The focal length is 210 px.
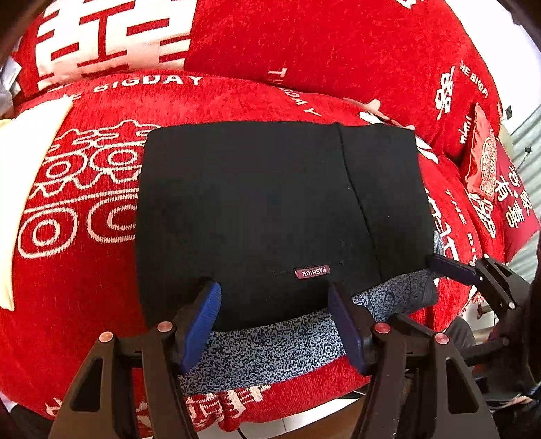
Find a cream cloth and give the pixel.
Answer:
[16, 166]

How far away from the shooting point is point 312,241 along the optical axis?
139 millimetres

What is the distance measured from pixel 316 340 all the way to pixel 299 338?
0.45 inches

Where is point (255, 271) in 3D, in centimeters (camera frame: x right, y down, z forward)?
(-0.9, 3.0, 12.3)

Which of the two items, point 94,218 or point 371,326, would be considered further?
point 94,218

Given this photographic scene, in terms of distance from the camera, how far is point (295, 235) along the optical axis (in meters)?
0.138

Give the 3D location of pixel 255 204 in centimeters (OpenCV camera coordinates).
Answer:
(-1.0, -1.0, 14.2)

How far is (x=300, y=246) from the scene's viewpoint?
5.34 inches

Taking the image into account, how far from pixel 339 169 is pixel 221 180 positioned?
96 mm

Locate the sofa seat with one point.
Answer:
[75,288]

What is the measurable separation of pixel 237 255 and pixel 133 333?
101mm

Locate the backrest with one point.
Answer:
[324,46]

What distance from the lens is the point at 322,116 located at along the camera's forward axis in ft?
1.174

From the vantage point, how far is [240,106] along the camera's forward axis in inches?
12.09

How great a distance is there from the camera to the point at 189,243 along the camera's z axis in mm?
123

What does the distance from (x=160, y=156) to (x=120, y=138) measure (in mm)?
104

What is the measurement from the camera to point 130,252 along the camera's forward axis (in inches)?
5.60

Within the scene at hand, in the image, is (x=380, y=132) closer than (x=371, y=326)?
No

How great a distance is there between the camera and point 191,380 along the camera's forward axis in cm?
8.2

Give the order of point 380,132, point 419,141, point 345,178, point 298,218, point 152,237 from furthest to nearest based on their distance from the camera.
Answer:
point 419,141 > point 380,132 > point 345,178 > point 298,218 > point 152,237

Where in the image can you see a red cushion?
(484,156)

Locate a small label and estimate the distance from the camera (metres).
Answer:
(312, 272), 0.129 metres
